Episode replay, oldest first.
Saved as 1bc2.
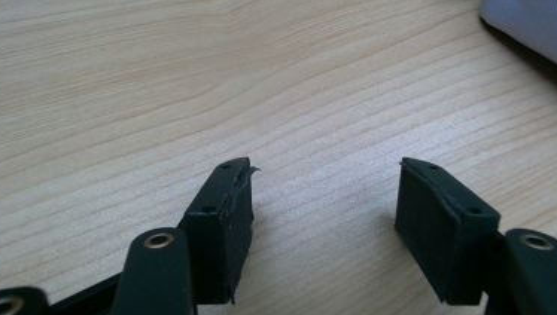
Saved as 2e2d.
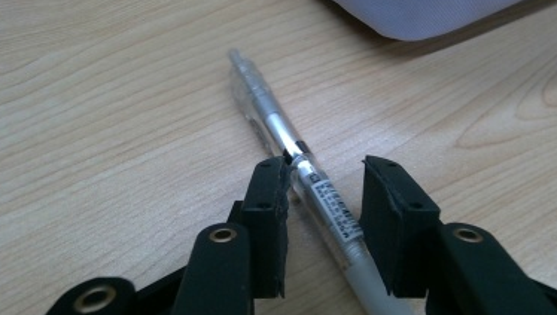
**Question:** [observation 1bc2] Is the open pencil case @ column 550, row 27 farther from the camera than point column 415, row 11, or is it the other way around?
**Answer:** point column 415, row 11

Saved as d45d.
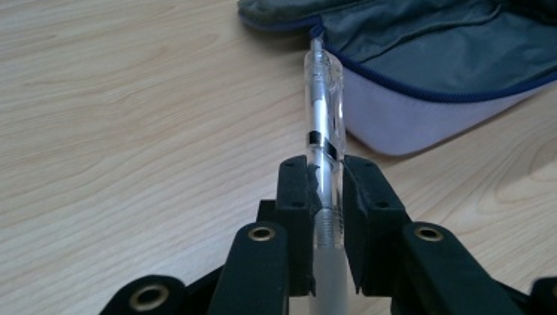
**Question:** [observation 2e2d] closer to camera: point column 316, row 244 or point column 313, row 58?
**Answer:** point column 316, row 244

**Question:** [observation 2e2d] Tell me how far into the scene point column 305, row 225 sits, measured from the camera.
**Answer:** 9.8 cm

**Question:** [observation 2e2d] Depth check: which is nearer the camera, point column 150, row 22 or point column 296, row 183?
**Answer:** point column 296, row 183

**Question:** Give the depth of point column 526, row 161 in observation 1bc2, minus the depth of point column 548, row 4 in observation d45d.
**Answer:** -13.3 cm

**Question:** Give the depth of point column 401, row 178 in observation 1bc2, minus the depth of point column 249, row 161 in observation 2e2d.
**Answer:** -3.5 cm

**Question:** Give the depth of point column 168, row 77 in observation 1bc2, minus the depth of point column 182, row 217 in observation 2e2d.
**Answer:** 3.3 cm

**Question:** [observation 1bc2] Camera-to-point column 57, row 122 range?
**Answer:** 13.5 cm

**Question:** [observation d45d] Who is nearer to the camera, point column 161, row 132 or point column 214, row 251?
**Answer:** point column 214, row 251

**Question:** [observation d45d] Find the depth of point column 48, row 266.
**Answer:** 15.3 cm

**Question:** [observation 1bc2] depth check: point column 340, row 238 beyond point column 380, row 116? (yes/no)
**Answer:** no

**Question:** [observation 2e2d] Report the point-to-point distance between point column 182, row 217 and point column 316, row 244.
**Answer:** 4.7 cm

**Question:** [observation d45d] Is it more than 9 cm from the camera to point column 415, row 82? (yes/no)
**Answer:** yes

